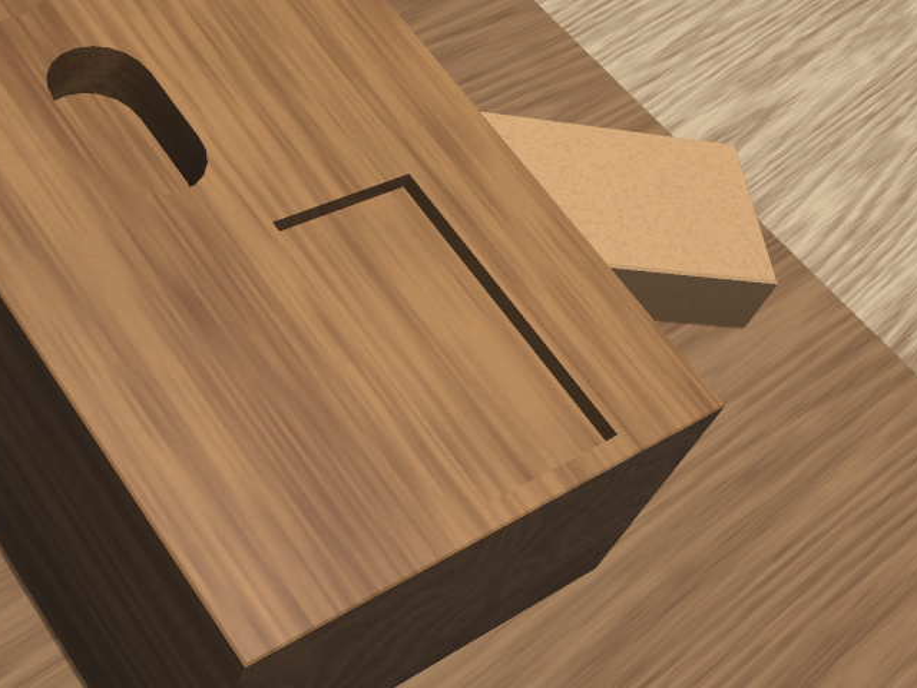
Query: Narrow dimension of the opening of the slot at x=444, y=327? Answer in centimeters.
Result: 3.8
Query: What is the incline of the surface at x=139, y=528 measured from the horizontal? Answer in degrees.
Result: 90
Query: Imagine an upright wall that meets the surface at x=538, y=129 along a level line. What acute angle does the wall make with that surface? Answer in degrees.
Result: 90
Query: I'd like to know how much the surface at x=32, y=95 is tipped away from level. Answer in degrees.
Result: 0
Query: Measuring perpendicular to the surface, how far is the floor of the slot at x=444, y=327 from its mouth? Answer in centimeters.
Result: 0.5
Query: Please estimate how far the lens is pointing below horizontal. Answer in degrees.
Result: 49
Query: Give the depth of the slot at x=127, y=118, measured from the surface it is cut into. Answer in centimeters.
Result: 1.5
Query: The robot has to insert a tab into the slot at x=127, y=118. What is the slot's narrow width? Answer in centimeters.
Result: 2.4
